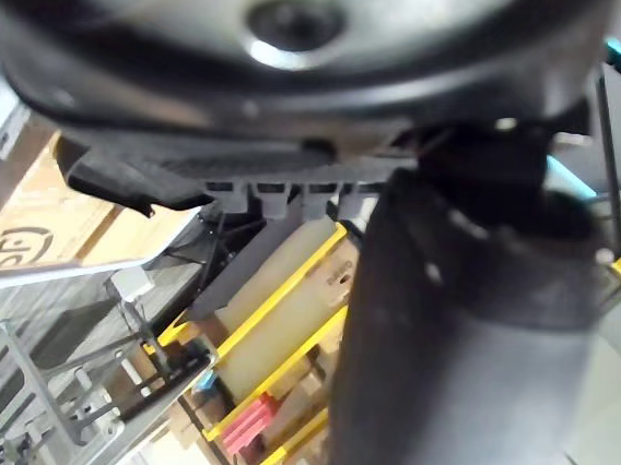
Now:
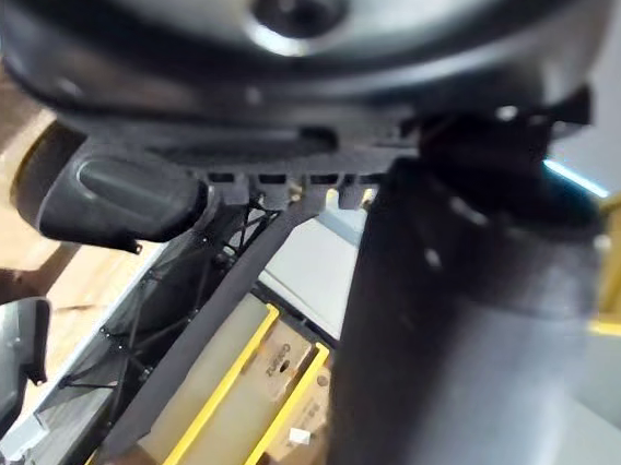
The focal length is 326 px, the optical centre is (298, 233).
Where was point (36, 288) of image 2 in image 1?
hidden
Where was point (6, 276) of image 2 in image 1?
hidden
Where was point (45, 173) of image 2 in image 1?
hidden
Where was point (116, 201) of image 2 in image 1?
hidden
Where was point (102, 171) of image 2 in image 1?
hidden
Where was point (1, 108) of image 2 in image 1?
out of view
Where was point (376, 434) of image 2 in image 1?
on the gripper
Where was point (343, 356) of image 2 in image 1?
on the gripper
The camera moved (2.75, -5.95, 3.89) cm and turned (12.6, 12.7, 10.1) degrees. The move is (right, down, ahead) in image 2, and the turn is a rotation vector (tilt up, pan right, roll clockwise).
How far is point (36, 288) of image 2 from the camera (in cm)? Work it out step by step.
Same point in image 1: hidden, so can't triangulate
Depth by eye ≈ 39.0 cm
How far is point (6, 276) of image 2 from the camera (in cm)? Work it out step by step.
Same point in image 1: hidden, so can't triangulate
Depth by eye ≈ 33.9 cm
